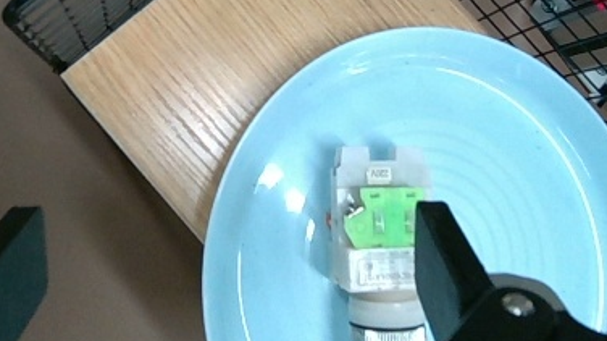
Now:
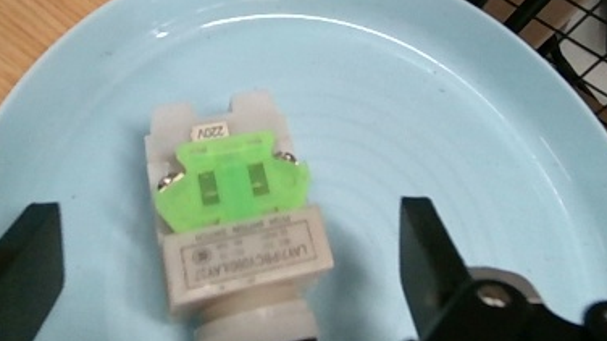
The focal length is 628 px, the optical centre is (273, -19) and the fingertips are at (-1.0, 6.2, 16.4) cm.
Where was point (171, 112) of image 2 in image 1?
[356, 152]
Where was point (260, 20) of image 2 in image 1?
[419, 70]
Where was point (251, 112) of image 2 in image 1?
[407, 161]
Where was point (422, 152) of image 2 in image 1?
[512, 193]
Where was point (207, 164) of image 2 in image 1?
[379, 205]
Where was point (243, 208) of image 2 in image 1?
[397, 239]
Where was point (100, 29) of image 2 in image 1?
[311, 74]
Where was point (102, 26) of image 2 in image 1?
[312, 72]
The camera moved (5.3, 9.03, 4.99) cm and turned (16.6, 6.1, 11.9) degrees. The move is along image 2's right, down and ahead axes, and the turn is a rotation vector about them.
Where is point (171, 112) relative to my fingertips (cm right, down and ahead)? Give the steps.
In image 1: (356, 152)
Lens distortion: small
Without the rotation = (356, 152) rotated by (-16.6, -6.1, -11.9) degrees = (353, 348)
Disparity in y = 348 - 112 = 236 px
Pixels from centre = 348 - (-19) = 367 px
Depth = (focal length * move down - pixels from centre * move ahead) / disparity = (628 * 9.03 - 367 * 4.99) / 236 = (5670.84 - 1831.33) / 236 = 3839.51 / 236 = 16.3 cm
Right of the camera = (x - centre x) * depth / focal length = (171 - 273) * 16.3 / 628 = -2.6 cm
Down from the camera = (y - centre y) * depth / focal length = (112 - (-19)) * 16.3 / 628 = 3.4 cm
From the fingertips = (right, down, depth) - fingertips = (-2.6, 3.4, 16.3) - (-1.0, 6.2, 16.4) = (-1.6, -2.8, -0.1) cm
Between the fingers? no
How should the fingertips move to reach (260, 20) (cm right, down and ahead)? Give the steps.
In image 1: (419, 70)
Lens distortion: small
Without the rotation = (419, 70) rotated by (-16.6, -6.1, -11.9) degrees = (394, 236)
Disparity in y = 236 - 20 = 216 px
Pixels from centre = 236 - (-19) = 255 px
Depth = (focal length * move down - pixels from centre * move ahead) / disparity = (628 * 9.03 - 255 * 4.99) / 216 = (5670.84 - 1272.45) / 216 = 4398.39 / 216 = 20.4 cm
Right of the camera = (x - centre x) * depth / focal length = (260 - 273) * 20.4 / 628 = -0.4 cm
Down from the camera = (y - centre y) * depth / focal length = (20 - (-19)) * 20.4 / 628 = 1.3 cm
From the fingertips = (right, down, depth) - fingertips = (-0.4, 1.3, 20.4) - (-1.0, 6.2, 16.4) = (0.6, -4.9, 4.0) cm
Between the fingers? no
